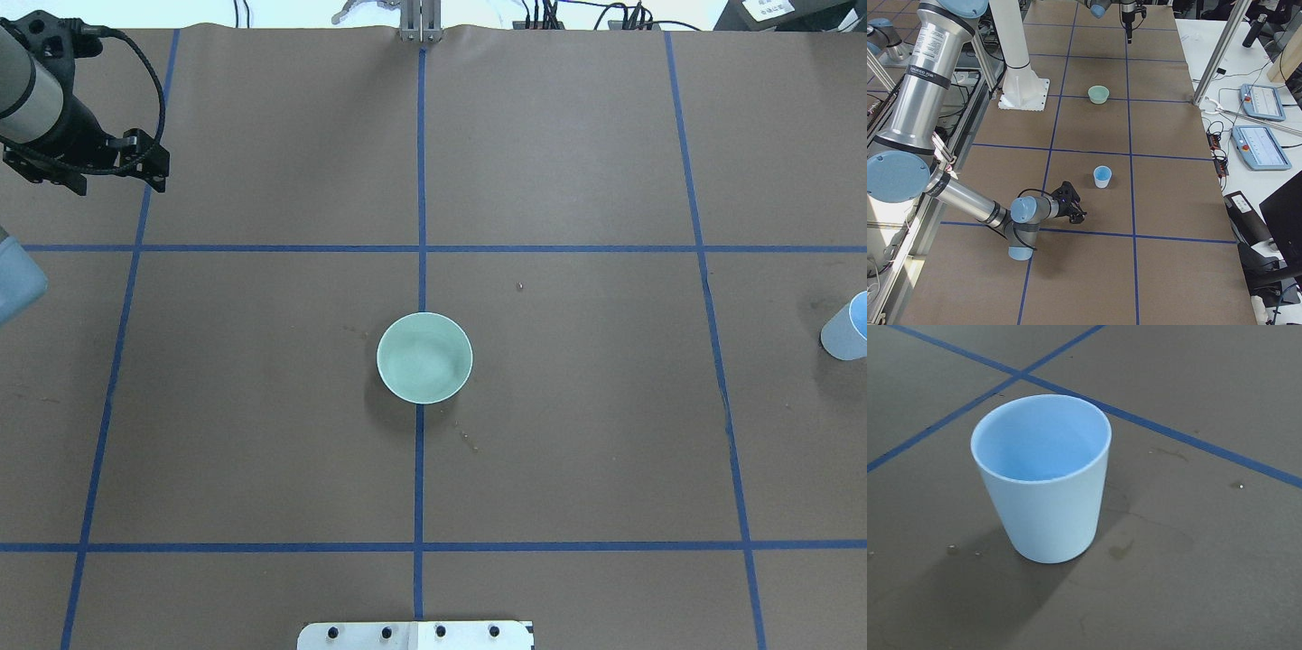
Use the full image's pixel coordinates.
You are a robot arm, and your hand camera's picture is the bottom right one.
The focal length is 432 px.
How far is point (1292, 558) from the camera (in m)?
0.26
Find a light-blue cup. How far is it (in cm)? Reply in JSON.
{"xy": [1042, 484], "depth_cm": 21.1}
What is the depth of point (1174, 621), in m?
0.24
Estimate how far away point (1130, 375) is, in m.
0.42
